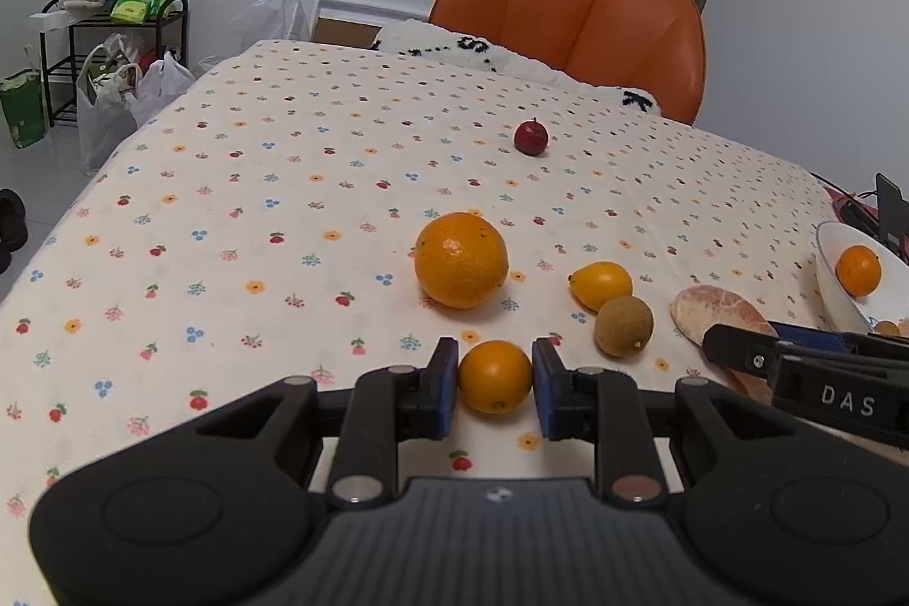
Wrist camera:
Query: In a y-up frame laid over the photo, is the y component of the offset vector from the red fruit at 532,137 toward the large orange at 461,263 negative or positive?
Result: negative
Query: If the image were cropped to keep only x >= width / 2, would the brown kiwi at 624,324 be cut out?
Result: no
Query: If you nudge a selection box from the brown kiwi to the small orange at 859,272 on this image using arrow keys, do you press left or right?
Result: right
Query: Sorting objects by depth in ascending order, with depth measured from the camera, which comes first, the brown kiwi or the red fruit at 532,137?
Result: the brown kiwi
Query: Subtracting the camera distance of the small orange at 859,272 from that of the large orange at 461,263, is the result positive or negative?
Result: negative
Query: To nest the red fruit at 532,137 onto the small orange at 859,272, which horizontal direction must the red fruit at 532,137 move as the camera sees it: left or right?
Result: right
